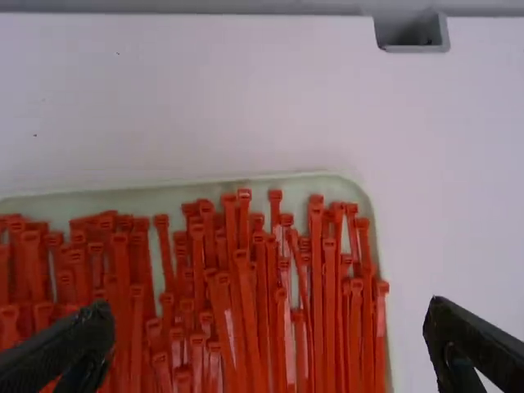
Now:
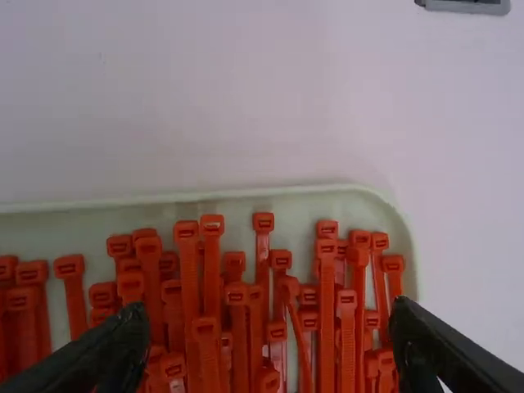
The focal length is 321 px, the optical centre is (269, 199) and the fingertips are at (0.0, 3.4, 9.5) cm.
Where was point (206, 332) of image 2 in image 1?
[242, 257]
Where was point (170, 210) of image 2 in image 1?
[218, 188]
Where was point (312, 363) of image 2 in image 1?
[307, 285]
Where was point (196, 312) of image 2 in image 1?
[235, 247]
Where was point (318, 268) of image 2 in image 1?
[310, 224]
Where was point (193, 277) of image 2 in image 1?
[233, 226]
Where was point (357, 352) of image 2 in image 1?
[336, 278]
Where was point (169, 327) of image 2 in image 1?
[219, 256]
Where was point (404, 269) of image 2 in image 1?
[369, 228]
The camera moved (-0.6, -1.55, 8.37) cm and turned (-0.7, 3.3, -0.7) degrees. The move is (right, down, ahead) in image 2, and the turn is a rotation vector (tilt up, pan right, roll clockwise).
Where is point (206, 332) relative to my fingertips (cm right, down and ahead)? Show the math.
Same point in image 1: (242, 257)
Lens distortion: small
With the camera's turn undone = (242, 257) rotated by (0.7, -3.3, 0.7) degrees = (223, 253)
Parallax in y = 253 - 332 = -79 px
Pixels from centre = 253 - 199 = 54 px
Depth = (focal length * move down - pixels from centre * move ahead) / parallax = (321 * (-1.55) - 54 * 8.37) / (-79) = (-497.55 - 451.98) / (-79) = -949.53 / (-79) = 12.0 cm
Right of the camera = (x - centre x) * depth / focal length = (206 - 269) * 12.0 / 321 = -2.4 cm
Down from the camera = (y - centre y) * depth / focal length = (332 - 199) * 12.0 / 321 = 5.0 cm
From the fingertips = (right, down, depth) - fingertips = (-2.4, 5.0, 12.0) - (0.0, 3.4, 9.5) = (-2.4, 1.6, 2.5) cm
Would the fingertips close on that exact spot? no
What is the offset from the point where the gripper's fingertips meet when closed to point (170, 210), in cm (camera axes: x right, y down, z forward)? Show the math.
Same point in image 1: (218, 188)
Lens distortion: small
With the camera's turn undone = (218, 188) rotated by (0.7, -3.3, 0.7) degrees = (199, 183)
Parallax in x = 199 - 170 = 29 px
Pixels from centre = 199 - 269 = -70 px
Depth = (focal length * move right - pixels from centre * move ahead) / parallax = (321 * (-0.6) - (-70) * 8.37) / 29 = (-192.6 - (-585.9)) / 29 = 393.3 / 29 = 13.6 cm
Right of the camera = (x - centre x) * depth / focal length = (170 - 269) * 13.6 / 321 = -4.2 cm
Down from the camera = (y - centre y) * depth / focal length = (210 - 199) * 13.6 / 321 = 0.5 cm
From the fingertips = (right, down, depth) - fingertips = (-4.2, 0.5, 13.6) - (0.0, 3.4, 9.5) = (-4.2, -2.9, 4.1) cm
Would the fingertips close on that exact spot? no
